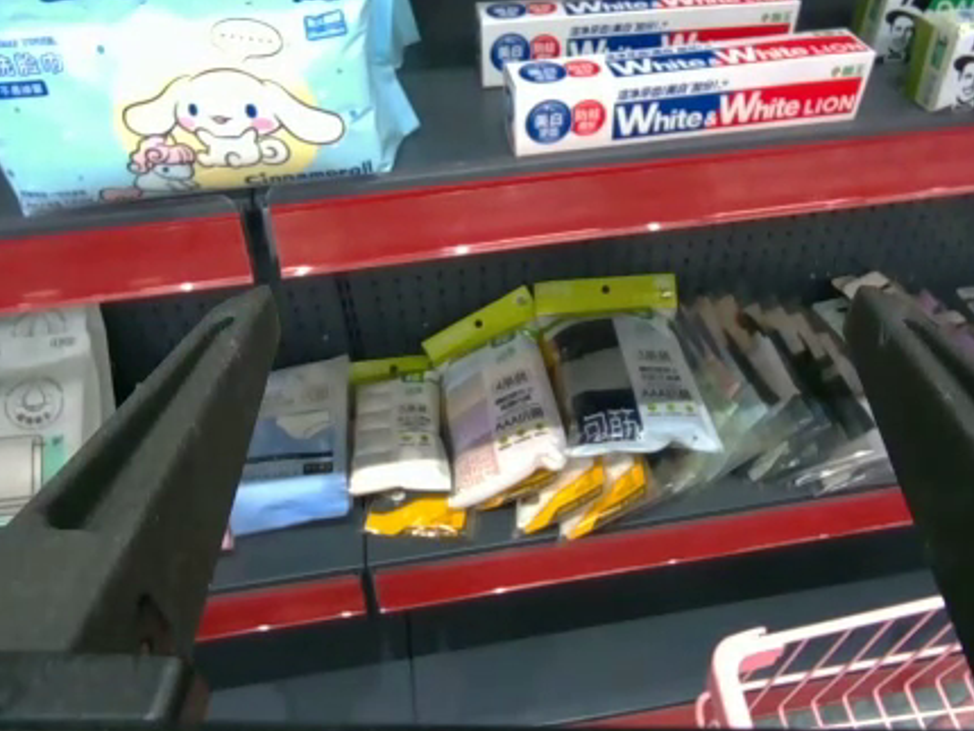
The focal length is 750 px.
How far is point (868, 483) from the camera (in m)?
0.700
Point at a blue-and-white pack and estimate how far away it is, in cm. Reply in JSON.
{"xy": [164, 78], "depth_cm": 35.3}
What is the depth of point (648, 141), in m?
0.422
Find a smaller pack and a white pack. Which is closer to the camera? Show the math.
Smaller pack: pixel (626, 385), depth ~ 69.6 cm
White pack: pixel (556, 26), depth ~ 46.8 cm
Comparison: 46.8 < 69.6
Closer: white pack
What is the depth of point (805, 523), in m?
0.701
